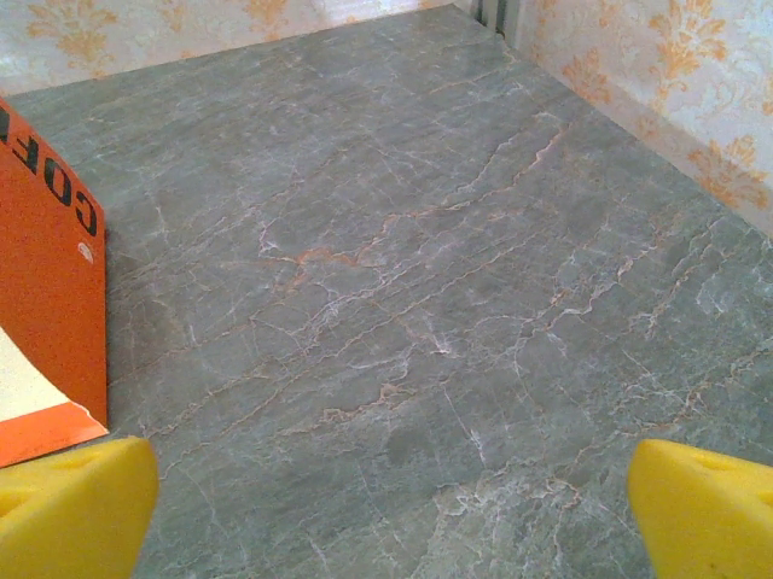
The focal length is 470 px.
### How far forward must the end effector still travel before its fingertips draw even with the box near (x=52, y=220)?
The box near (x=52, y=220): 0.114m.

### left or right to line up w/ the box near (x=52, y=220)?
The answer is left.

